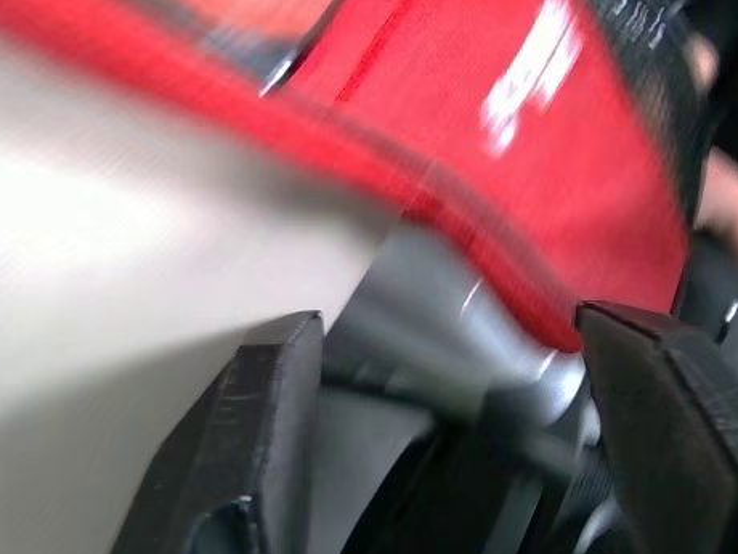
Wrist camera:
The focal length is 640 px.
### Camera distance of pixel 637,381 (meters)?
0.082 m

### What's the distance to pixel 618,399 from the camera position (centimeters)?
8.9 cm

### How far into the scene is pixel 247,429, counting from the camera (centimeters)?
7.1 cm

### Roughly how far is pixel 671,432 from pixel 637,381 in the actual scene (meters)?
0.011 m

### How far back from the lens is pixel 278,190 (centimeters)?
10.9 cm

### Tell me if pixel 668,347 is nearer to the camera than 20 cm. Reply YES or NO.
YES

